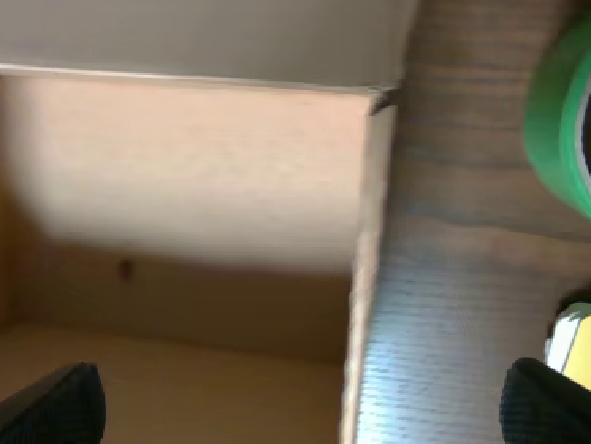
the spot at pixel (10, 179) camera depth (cm) = 26
range to the spot at pixel (396, 48) (cm) = 14
the spot at pixel (510, 232) camera distance (cm) = 23
closer to camera (the spot at pixel (566, 92) vs the spot at pixel (262, 65)) = spot at pixel (262, 65)
the spot at pixel (449, 84) vs the spot at pixel (179, 295) nearer = spot at pixel (449, 84)
